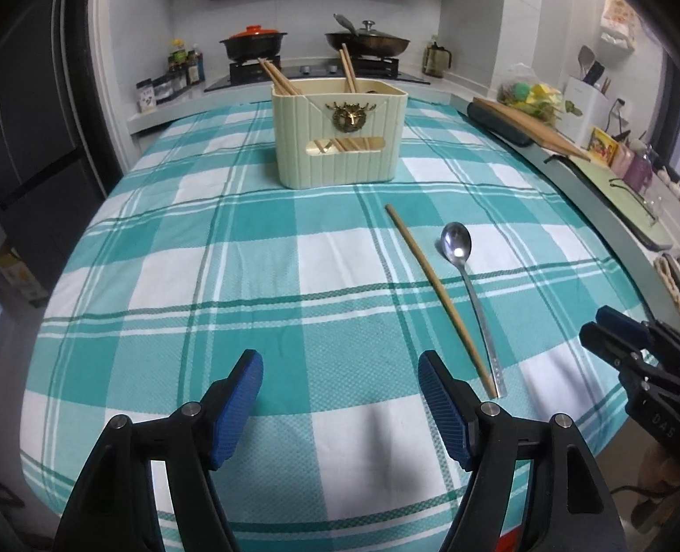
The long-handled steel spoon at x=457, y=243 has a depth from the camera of 25.2cm.
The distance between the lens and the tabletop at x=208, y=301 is 21.5cm.
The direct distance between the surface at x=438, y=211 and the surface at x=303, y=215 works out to 16.1cm.
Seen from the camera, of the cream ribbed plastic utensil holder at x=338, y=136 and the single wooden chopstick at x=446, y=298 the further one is the cream ribbed plastic utensil holder.
